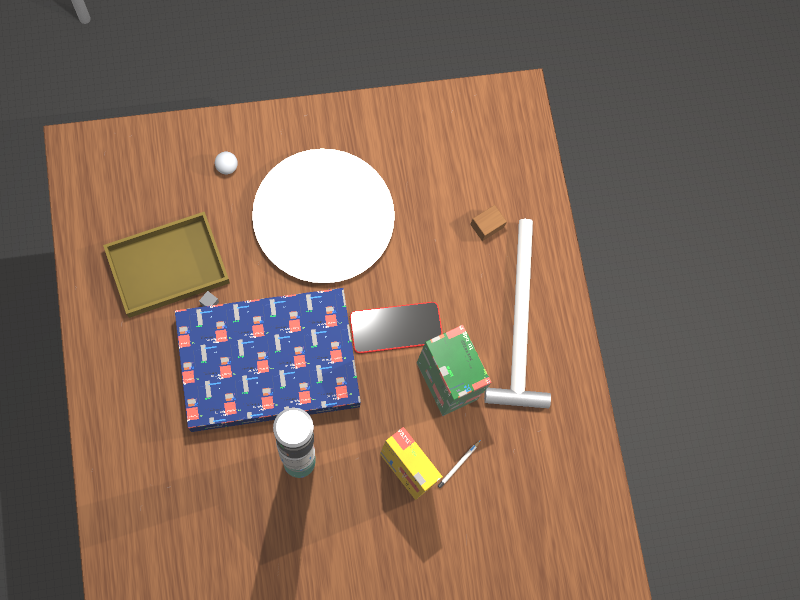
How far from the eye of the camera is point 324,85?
285.9 cm

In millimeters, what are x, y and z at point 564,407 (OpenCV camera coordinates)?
(282, 184, 1914)

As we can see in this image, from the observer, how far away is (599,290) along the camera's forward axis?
2.771m

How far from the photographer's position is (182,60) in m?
2.849

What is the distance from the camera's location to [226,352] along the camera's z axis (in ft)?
6.057

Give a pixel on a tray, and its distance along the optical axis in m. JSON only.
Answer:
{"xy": [166, 264], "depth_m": 1.926}

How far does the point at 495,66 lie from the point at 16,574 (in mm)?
1701

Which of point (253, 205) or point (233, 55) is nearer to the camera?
point (253, 205)

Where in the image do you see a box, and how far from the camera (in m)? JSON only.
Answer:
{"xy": [409, 463], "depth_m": 1.697}

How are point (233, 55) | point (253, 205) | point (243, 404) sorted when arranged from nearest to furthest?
point (243, 404), point (253, 205), point (233, 55)

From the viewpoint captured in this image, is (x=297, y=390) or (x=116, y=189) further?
(x=116, y=189)

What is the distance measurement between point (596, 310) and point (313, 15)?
1057 millimetres

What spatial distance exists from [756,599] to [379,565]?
1195mm

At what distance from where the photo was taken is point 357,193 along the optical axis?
198.1cm

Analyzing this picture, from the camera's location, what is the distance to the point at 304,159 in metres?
1.979

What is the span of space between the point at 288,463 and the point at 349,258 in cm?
43.6

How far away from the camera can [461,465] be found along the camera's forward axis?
187.6 centimetres

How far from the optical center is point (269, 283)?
6.342ft

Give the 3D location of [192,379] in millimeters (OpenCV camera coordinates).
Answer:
(-341, 131, 1831)
